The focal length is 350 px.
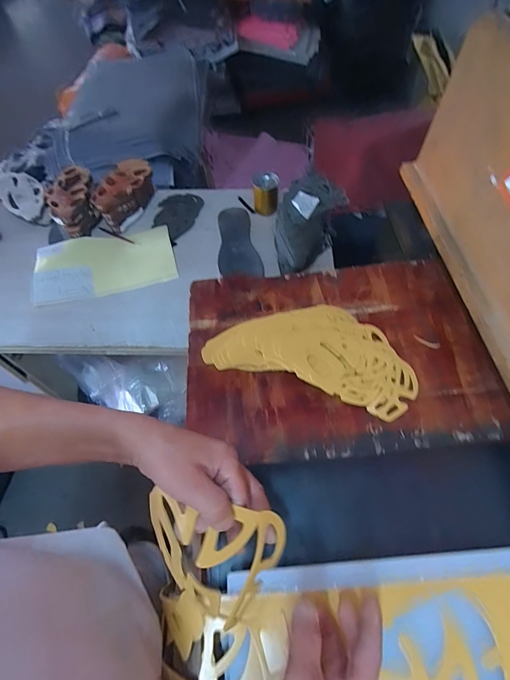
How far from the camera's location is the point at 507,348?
50.1cm

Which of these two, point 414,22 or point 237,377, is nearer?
point 237,377

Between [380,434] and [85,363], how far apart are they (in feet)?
3.057

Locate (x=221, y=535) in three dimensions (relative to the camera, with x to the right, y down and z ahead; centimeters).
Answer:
(-3.0, 17.7, 31.7)

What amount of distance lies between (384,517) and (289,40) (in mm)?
2378

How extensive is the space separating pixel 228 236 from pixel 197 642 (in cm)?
81.9

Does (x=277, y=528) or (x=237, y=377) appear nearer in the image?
(x=277, y=528)

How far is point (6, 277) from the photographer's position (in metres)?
0.912

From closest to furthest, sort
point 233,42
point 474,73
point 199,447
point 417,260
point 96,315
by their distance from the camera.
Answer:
point 199,447, point 474,73, point 417,260, point 96,315, point 233,42

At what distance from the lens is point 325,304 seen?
652 mm

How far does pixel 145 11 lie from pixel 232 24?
444 millimetres

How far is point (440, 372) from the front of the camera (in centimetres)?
58.5

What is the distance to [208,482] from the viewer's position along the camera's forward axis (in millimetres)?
308

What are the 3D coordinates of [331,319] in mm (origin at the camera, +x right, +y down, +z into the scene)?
(136, -37, 619)

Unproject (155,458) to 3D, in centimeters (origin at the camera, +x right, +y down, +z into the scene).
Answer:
(-9.0, 10.7, 31.6)

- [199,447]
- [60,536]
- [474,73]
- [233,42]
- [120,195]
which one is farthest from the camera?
[233,42]

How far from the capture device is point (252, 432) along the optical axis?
546 mm

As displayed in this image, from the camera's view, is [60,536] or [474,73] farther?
[474,73]

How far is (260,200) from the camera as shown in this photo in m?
0.952

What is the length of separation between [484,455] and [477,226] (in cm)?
35.4

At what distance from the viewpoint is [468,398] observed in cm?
56.2

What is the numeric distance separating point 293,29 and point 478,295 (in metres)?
2.020

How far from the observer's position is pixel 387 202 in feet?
4.872
